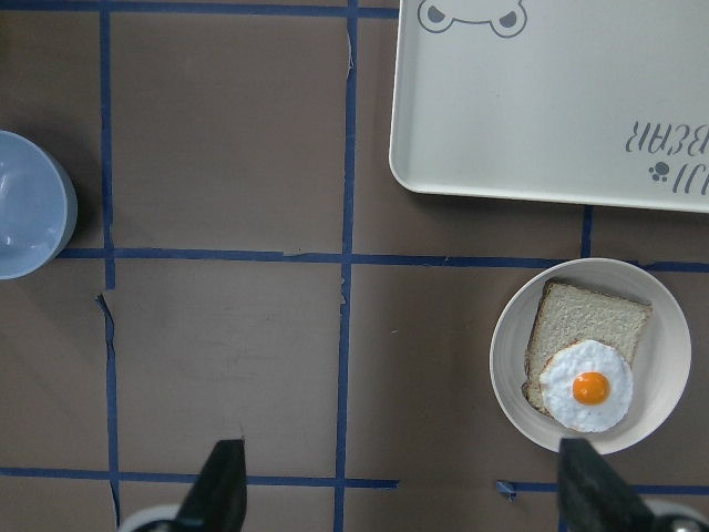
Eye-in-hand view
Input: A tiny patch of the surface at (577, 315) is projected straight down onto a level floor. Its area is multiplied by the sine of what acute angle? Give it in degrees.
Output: Approx. 86 degrees.
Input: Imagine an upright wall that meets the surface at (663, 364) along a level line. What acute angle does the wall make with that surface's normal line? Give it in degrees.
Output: Approx. 41 degrees.
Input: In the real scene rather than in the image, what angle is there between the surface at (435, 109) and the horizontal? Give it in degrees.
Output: Approx. 0 degrees.
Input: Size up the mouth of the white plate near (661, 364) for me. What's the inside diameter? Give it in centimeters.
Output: Approx. 18.6 cm.
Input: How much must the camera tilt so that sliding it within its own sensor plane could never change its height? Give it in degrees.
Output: Approx. 6 degrees.
